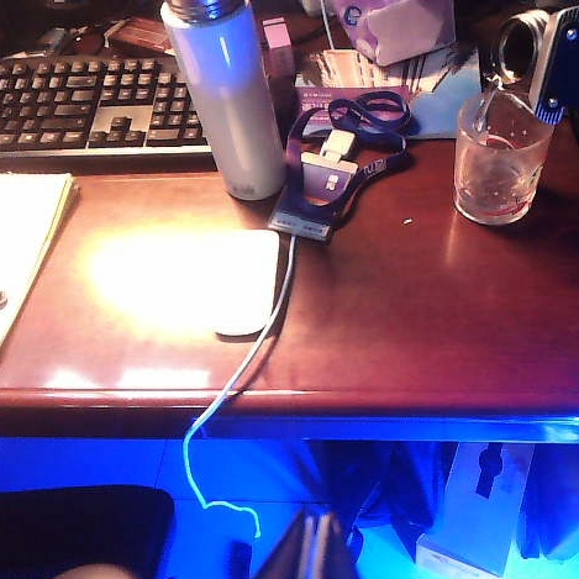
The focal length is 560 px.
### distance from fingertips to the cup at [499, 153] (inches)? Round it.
16 inches.

